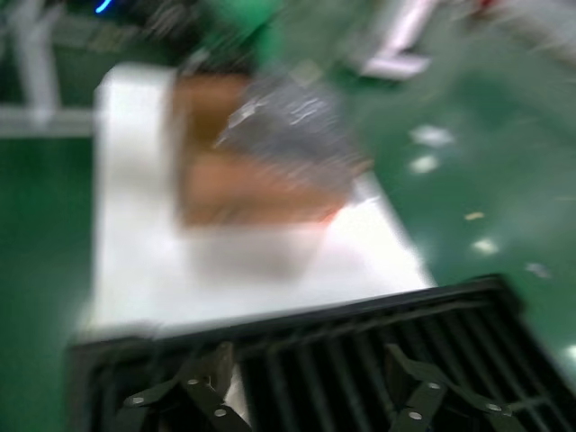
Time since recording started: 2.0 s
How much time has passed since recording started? 2.0 seconds have passed since recording started.
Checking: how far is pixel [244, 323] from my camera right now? 39.5cm
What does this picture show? A brown cardboard box with clear plastic in it sits on a white surface above a green floor, with a black ridged tray and gripper parts in front.
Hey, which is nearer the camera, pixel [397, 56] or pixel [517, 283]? pixel [517, 283]
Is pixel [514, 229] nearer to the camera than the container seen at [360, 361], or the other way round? the container seen at [360, 361]
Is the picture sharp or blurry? Blurry, especially in the background
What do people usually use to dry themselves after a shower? A towel
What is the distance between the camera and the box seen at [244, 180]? 55.5cm
